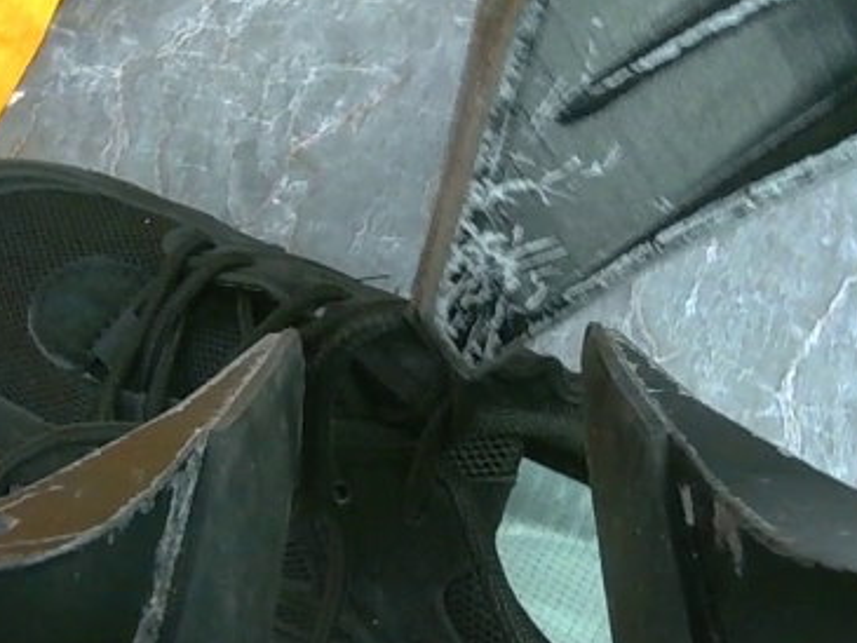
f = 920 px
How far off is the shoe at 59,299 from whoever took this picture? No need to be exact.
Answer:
21 centimetres.
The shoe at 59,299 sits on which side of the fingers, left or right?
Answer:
Left.
